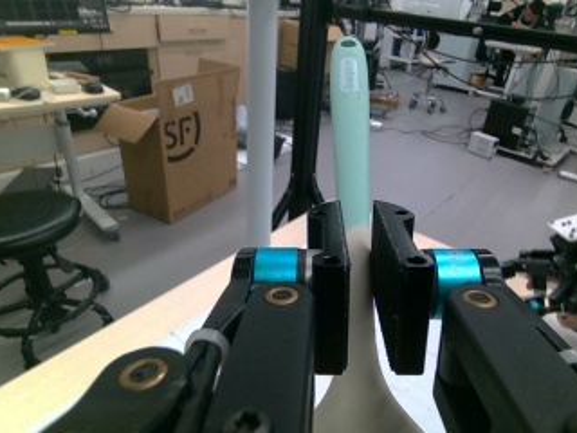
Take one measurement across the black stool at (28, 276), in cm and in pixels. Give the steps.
Physical size ≈ 41.3 cm
Edge pixels: (7, 193), (42, 331)
Size in pixels = √((42 - 7)² + (331 - 193)²) = 142 px
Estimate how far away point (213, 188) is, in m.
2.08
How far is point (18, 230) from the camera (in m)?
1.00
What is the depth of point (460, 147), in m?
3.28
